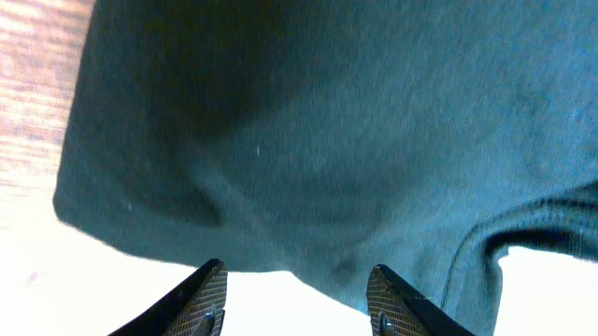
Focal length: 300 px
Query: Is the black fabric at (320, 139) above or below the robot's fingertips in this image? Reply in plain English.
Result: In the image, the black fabric at (320, 139) is above the robot's fingertips.
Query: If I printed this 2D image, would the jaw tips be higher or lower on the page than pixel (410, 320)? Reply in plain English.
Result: The jaw tips are higher in the 2D image.
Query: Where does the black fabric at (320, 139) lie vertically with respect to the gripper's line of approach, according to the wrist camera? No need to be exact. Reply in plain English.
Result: 1in up relative to the gripper axis.
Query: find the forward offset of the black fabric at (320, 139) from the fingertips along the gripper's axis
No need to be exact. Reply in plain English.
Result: 2in forward.
